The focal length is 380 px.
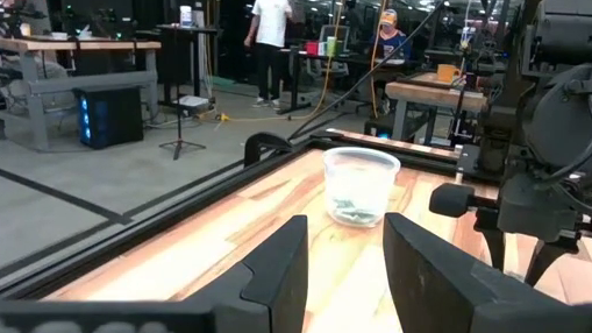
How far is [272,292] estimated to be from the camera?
0.063m

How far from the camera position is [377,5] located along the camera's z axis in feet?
14.065

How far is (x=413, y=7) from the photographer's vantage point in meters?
4.144

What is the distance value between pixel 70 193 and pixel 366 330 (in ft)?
8.180

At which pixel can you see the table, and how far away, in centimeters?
(315, 254), 44.3 centimeters

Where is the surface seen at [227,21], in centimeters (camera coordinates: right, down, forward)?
(-89.3, -189.6, 496.7)

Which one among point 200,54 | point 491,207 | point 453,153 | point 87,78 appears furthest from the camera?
point 200,54

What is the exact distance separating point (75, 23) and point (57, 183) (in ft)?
4.050

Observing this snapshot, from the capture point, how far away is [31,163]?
9.159 ft

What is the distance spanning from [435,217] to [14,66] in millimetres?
3812

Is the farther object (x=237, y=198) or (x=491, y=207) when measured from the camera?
(x=237, y=198)

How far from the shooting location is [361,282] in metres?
0.397

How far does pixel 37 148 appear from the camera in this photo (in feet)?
10.075

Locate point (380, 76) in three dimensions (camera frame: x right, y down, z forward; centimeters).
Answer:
(76.5, -81.0, 334.7)

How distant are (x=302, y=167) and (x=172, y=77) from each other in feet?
10.719

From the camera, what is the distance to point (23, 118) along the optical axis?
3118 millimetres

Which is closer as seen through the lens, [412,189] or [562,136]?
[562,136]

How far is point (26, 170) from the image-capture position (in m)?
2.654
